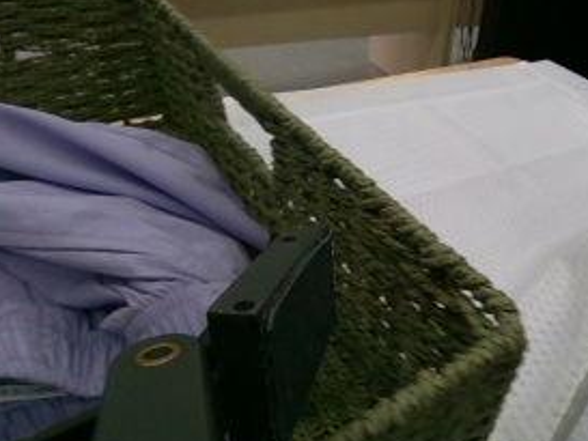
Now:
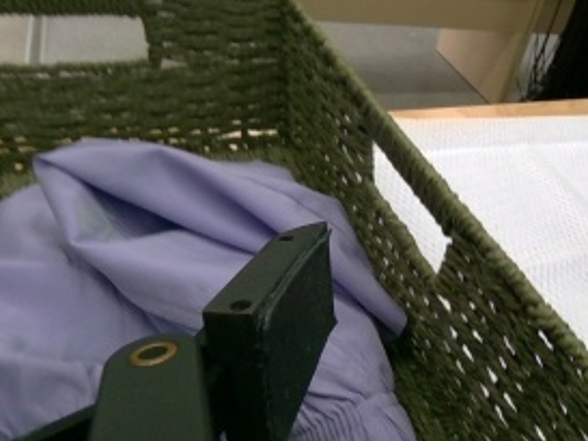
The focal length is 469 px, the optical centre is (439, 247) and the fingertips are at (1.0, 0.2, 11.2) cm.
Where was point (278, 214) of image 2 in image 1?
[126, 154]
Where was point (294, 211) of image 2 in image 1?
[143, 151]
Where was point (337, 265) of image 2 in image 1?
[194, 196]
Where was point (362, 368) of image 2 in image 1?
[204, 263]
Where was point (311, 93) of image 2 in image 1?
[170, 61]
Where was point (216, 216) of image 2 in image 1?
[63, 163]
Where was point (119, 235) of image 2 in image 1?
out of view
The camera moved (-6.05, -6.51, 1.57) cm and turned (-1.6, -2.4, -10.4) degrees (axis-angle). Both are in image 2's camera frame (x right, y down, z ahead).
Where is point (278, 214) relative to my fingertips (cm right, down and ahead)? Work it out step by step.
Same point in image 1: (126, 154)
Lens distortion: small
Corrected for the turn = (126, 154) rotated by (1.6, 2.4, 10.4) degrees = (174, 91)
Shift in y = 91 - 214 = -123 px
Pixels from centre = 91 - 247 = -156 px
Depth = (focal length · move down - pixels from centre · move ahead) / shift = (469 · (-6.51) - (-156) · 1.57) / (-123) = (-3053.19 - (-244.92)) / (-123) = -2808.27 / (-123) = 22.8 cm
Right of the camera = (x - centre x) · depth / focal length = (278 - 439) · 22.8 / 469 = -7.8 cm
Down from the camera = (y - centre y) · depth / focal length = (214 - 247) · 22.8 / 469 = -1.6 cm
From the fingertips = (right, down, depth) - fingertips = (-7.8, -1.6, 22.8) - (1.0, 0.2, 11.2) = (-8.8, -1.8, 11.6) cm
Between the fingers? no
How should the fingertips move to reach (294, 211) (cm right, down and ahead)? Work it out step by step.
Same point in image 1: (143, 151)
Lens distortion: small
Corrected for the turn = (143, 151) rotated by (1.6, 2.4, 10.4) degrees = (190, 90)
Shift in y = 90 - 211 = -121 px
Pixels from centre = 90 - 247 = -157 px
Depth = (focal length · move down - pixels from centre · move ahead) / shift = (469 · (-6.51) - (-157) · 1.57) / (-121) = (-3053.19 - (-246.49)) / (-121) = -2806.7 / (-121) = 23.2 cm
Right of the camera = (x - centre x) · depth / focal length = (294 - 439) · 23.2 / 469 = -7.2 cm
Down from the camera = (y - centre y) · depth / focal length = (211 - 247) · 23.2 / 469 = -1.8 cm
From the fingertips = (right, down, depth) - fingertips = (-7.2, -1.8, 23.2) - (1.0, 0.2, 11.2) = (-8.2, -2.0, 12.0) cm
Between the fingers? no
